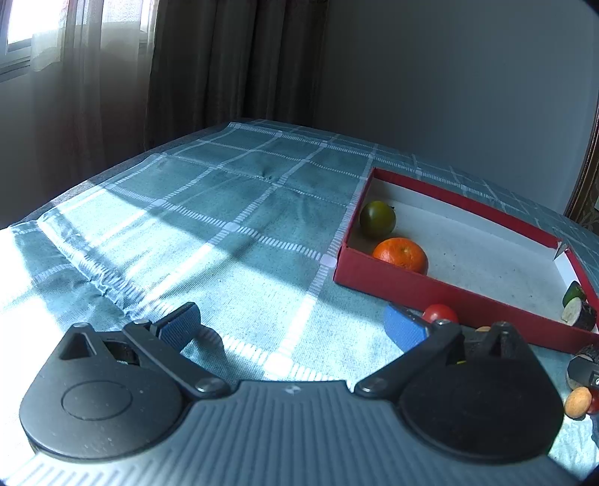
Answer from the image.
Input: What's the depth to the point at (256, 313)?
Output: From the viewpoint of this photo, the point at (256, 313) is 17.1 cm away.
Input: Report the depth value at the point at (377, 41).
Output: The camera depth at the point at (377, 41) is 94.5 cm.
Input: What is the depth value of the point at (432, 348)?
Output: The camera sees the point at (432, 348) at a depth of 7.6 cm.
